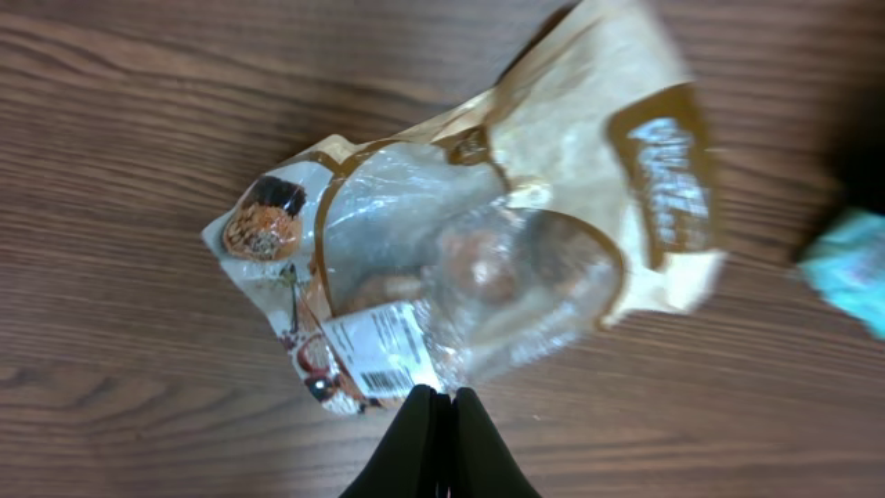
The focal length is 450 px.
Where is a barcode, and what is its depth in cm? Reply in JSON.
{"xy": [392, 382], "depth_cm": 20.6}
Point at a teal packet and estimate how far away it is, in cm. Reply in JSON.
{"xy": [844, 262], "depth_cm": 21.9}
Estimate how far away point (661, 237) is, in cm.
17.7
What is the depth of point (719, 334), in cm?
24.7
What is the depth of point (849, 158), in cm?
22.0
